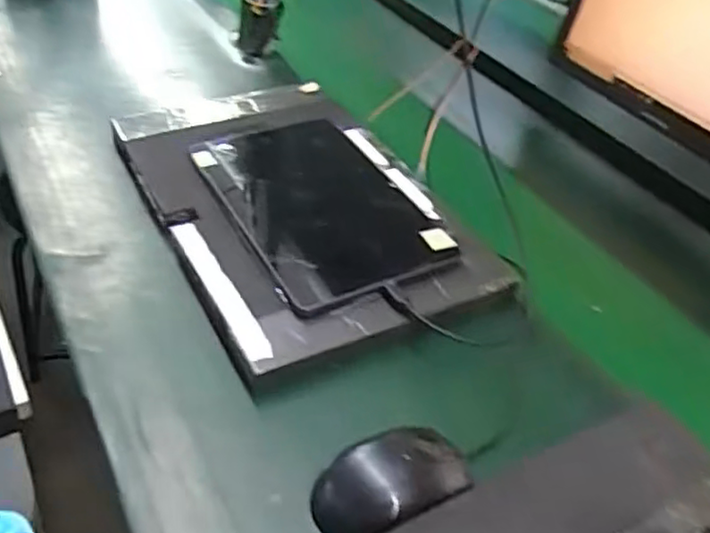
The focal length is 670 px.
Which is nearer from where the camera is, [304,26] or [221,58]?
[221,58]

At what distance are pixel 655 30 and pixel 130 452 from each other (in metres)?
0.744

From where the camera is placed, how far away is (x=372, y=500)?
44.5cm

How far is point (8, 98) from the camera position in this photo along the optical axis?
2.493 ft

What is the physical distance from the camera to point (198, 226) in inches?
23.35

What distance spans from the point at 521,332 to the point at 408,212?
15.0cm

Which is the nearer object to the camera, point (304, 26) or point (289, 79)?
point (289, 79)

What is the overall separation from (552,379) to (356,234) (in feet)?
0.651

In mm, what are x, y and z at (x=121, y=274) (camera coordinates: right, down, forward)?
(-203, 7, 573)

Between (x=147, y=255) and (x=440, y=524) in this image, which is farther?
(x=147, y=255)

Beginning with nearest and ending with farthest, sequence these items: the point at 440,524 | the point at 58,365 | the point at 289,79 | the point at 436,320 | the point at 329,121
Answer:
the point at 440,524, the point at 436,320, the point at 329,121, the point at 289,79, the point at 58,365

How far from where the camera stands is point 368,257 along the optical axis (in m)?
0.576

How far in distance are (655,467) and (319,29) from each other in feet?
2.892

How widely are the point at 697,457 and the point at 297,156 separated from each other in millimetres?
419

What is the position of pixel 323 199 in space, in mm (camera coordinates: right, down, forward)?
(-30, -64, 635)

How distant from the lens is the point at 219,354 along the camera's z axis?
516mm

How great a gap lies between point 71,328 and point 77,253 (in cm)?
10.1

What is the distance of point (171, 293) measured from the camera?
557 mm

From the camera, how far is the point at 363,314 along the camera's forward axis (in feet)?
1.798

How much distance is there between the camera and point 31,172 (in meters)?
0.663

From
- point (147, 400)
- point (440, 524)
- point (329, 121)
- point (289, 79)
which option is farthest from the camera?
point (289, 79)

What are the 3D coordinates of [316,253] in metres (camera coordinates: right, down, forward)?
(-0.033, -0.012, 0.572)

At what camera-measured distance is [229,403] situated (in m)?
0.495
